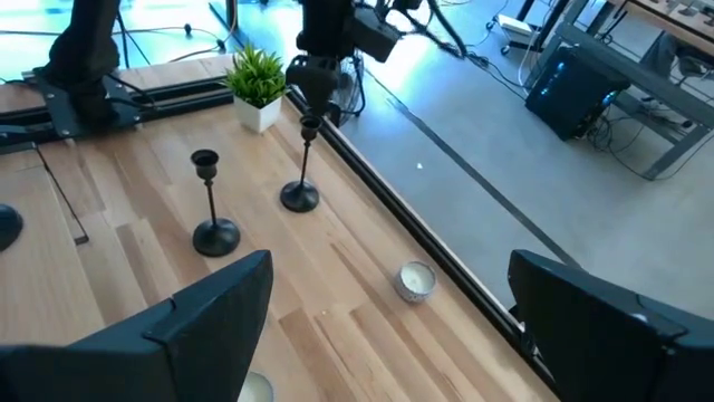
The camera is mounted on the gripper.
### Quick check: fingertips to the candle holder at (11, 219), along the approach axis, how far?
22.1 centimeters

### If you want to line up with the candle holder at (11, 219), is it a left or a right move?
Left

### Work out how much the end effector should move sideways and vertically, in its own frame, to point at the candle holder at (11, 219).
35.4 centimeters left, then 8.3 centimeters down

